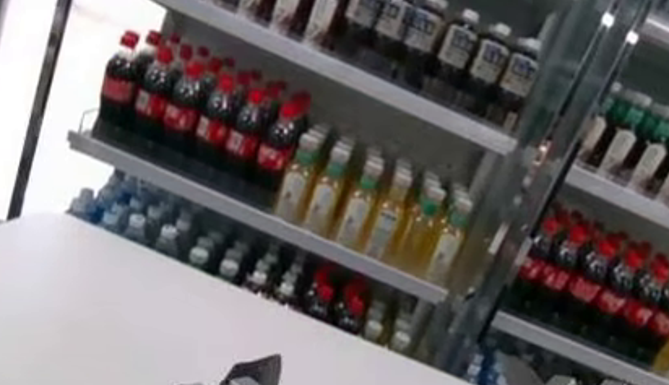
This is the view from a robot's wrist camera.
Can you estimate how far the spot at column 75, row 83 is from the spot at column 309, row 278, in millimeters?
Close to 1009 millimeters.
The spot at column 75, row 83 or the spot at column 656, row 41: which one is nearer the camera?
Pretty sure it's the spot at column 656, row 41.
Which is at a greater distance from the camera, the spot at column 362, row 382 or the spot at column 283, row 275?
The spot at column 283, row 275.
